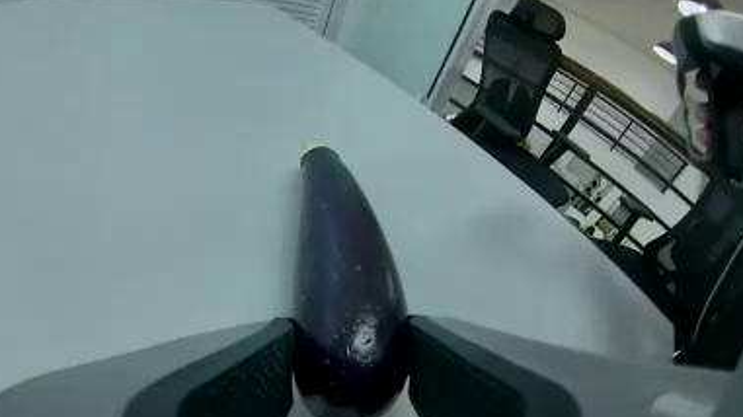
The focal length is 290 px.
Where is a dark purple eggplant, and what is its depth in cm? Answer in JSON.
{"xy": [350, 312], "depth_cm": 9.4}
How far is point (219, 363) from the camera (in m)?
0.061
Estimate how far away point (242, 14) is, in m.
0.571
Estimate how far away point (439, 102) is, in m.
1.820
